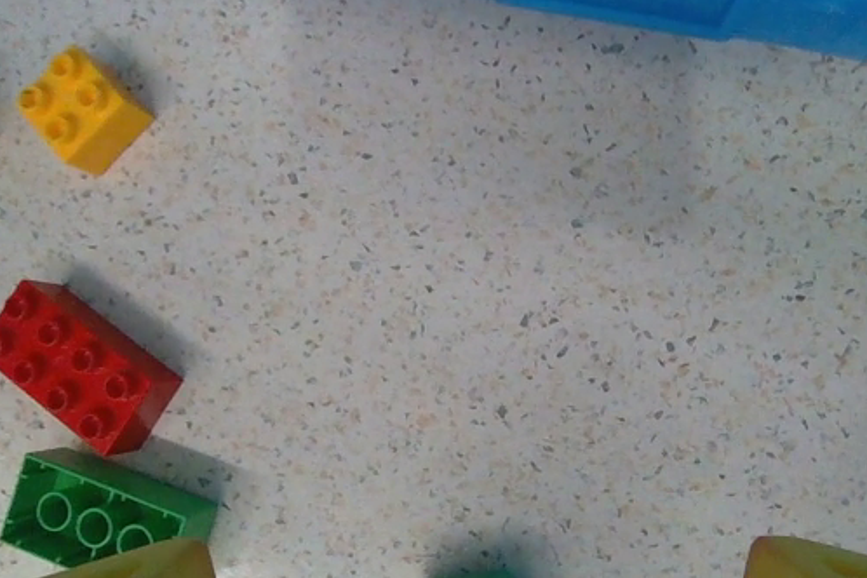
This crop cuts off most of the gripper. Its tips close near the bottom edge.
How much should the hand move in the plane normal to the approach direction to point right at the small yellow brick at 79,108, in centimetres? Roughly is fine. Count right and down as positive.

(-14, -3)

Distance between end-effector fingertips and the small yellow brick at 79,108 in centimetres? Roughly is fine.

23

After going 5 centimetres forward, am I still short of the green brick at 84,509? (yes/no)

Yes

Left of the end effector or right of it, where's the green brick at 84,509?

left

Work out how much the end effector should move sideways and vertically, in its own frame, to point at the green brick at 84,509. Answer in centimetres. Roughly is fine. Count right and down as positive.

(-13, 9)

